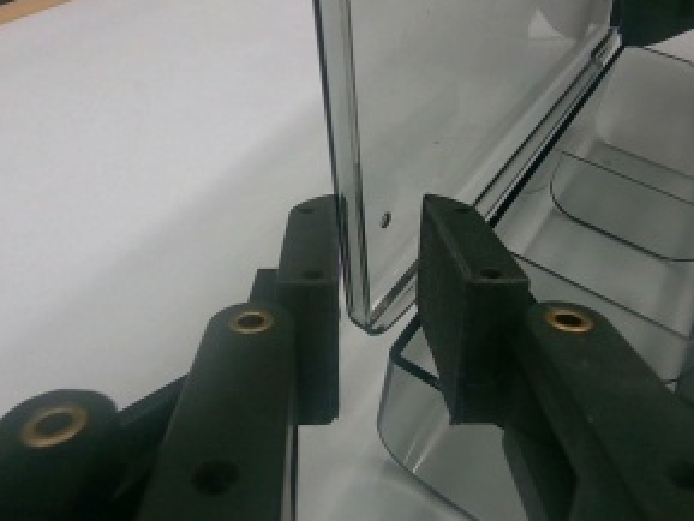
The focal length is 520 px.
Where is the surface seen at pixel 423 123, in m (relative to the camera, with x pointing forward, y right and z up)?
(0.106, 0.016, 0.028)

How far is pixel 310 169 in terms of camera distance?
0.210 metres

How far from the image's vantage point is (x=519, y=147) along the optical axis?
0.504 ft

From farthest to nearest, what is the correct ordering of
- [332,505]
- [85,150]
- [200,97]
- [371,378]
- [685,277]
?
[200,97] > [85,150] > [685,277] > [371,378] > [332,505]

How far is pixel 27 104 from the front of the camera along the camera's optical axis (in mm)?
229

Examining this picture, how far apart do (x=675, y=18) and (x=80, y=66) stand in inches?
10.33

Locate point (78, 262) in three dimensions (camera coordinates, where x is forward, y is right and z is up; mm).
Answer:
(170, -88, -1)

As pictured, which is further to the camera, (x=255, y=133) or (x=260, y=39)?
(x=260, y=39)

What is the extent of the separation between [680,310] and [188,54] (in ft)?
0.819

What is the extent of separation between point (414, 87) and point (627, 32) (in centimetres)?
14.6

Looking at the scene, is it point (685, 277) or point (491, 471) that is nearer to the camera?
point (491, 471)

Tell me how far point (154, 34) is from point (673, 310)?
0.913 ft

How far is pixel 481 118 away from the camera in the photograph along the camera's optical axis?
0.136 metres

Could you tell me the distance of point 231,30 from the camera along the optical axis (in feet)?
0.958

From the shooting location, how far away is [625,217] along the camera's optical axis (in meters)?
0.186

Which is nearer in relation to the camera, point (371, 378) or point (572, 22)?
point (371, 378)

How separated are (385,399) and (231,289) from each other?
73 mm

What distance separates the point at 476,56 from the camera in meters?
0.121

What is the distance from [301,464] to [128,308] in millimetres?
72

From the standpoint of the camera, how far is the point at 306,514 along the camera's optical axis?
0.401ft

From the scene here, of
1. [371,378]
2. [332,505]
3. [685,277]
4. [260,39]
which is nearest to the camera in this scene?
[332,505]

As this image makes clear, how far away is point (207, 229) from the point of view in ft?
0.602

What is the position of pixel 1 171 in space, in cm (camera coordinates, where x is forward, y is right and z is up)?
(19.7, -13.2, 3.4)
